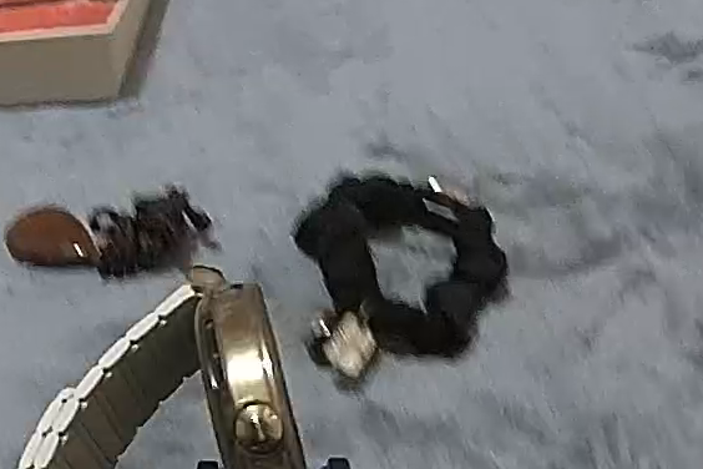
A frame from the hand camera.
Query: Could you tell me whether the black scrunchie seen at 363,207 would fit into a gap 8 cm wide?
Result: Yes.
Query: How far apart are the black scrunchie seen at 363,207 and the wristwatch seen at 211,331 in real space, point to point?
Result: Best guess: 12.2 cm.
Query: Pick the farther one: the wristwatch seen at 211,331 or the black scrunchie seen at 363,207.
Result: The black scrunchie, by depth.
